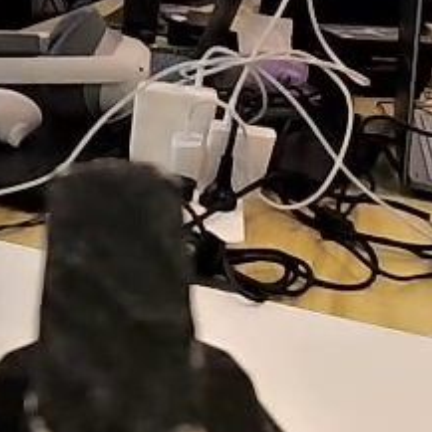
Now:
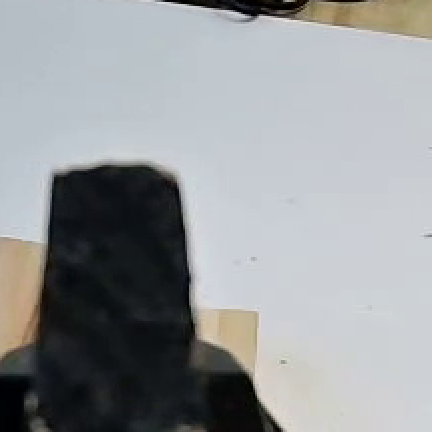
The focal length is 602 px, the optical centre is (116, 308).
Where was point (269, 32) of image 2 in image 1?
[275, 319]
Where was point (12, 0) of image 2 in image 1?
hidden
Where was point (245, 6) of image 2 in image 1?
[254, 292]
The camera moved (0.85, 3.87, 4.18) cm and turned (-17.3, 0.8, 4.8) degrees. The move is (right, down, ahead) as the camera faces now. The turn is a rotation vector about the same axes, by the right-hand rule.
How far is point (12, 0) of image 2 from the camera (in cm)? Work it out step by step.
Same point in image 1: hidden, so can't triangulate
Depth by eye: about 38.4 cm
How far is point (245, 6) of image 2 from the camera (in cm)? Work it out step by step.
Same point in image 1: (254, 292)
Lens distortion: small
Corrected for the turn = (254, 292) rotated by (17.3, -0.8, -4.8) degrees = (243, 91)
Shift in y = 91 - 6 = 85 px
Pixels from centre = 91 - 308 = -217 px
Depth = (focal length * move down - pixels from centre * move ahead) / shift = (602 * 3.87 - (-217) * 4.18) / 85 = (2329.74 - (-907.06)) / 85 = 3236.8 / 85 = 38.1 cm
